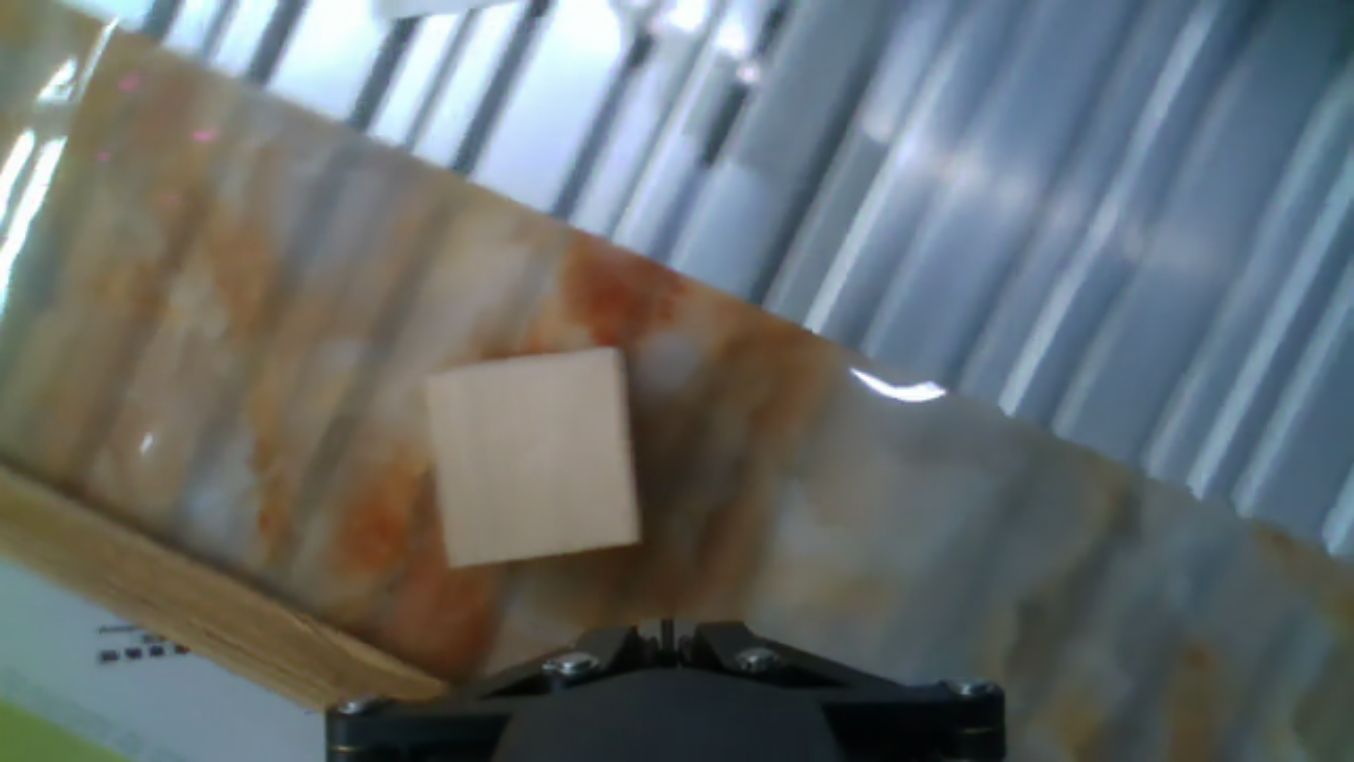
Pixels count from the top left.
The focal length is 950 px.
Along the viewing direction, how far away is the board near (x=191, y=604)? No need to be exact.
34 cm.
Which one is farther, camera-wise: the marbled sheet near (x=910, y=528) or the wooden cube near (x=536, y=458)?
The marbled sheet.
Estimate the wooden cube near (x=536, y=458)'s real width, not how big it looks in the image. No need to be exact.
6 cm.
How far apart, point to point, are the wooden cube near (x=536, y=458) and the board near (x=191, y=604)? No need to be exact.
15 cm.
